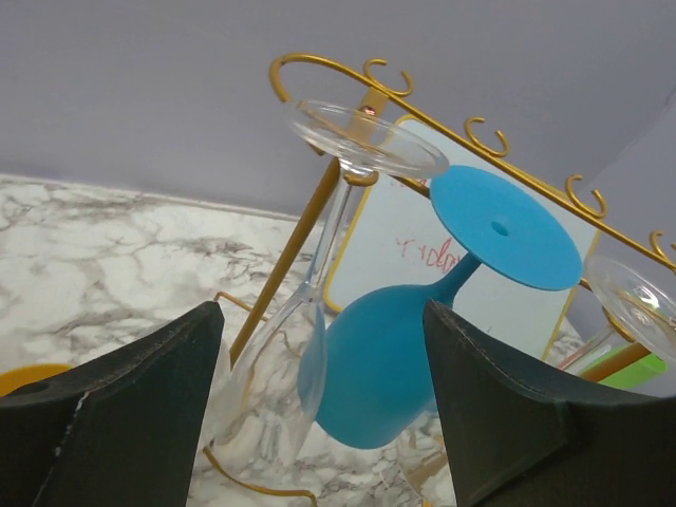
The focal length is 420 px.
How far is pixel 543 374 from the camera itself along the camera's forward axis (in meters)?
0.082

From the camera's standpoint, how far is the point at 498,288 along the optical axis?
589 millimetres

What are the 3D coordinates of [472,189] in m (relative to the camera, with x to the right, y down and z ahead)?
(0.060, -0.032, 0.189)

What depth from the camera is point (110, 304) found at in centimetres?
43.9

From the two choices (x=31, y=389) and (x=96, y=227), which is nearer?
(x=31, y=389)

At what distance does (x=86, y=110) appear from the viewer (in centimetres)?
47.3

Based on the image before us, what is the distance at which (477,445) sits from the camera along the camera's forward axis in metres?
0.093

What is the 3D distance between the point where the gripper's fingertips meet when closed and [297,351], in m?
0.074

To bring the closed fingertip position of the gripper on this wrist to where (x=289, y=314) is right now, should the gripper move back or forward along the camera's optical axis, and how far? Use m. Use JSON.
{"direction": "forward", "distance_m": 0.057}

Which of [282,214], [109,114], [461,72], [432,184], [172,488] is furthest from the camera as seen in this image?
[282,214]

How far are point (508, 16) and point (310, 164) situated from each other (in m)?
0.328

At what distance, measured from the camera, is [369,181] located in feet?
0.529

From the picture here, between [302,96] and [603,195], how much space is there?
2.246ft

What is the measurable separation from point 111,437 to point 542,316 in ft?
2.066

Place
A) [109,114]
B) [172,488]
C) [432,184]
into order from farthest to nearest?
1. [109,114]
2. [432,184]
3. [172,488]

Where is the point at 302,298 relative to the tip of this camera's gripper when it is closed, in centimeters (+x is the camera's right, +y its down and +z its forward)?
(-1.2, 0.0, 5.1)

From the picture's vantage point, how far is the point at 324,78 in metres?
0.524

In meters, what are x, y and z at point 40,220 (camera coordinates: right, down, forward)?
(-0.346, -0.044, 0.471)

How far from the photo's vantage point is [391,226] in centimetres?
55.4

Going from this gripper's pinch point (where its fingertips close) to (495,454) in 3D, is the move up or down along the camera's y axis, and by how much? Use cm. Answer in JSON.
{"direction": "down", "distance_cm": 2.0}

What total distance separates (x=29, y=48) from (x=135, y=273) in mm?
249

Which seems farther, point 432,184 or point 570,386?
point 432,184

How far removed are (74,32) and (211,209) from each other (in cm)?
26.4

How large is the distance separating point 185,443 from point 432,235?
1.603 ft

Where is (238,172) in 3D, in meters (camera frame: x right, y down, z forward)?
(-0.150, -0.125, 0.601)

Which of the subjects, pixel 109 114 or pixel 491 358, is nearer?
pixel 491 358

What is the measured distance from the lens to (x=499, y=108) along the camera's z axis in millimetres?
646
